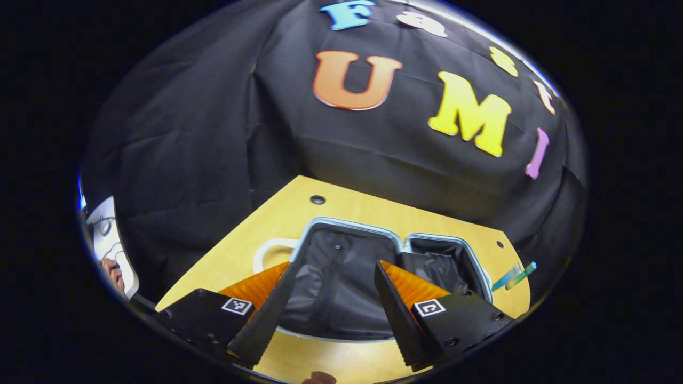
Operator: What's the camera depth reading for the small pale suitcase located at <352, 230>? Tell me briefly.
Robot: Looks like 37.9 cm.
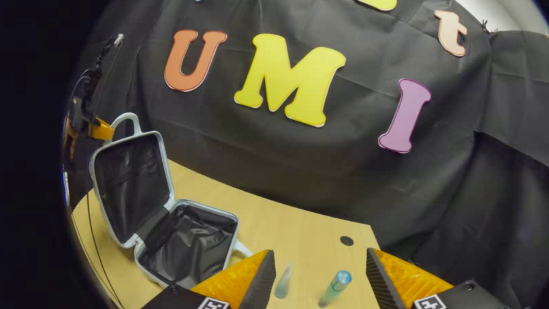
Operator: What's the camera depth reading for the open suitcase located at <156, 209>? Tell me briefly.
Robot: Looks like 53.0 cm.
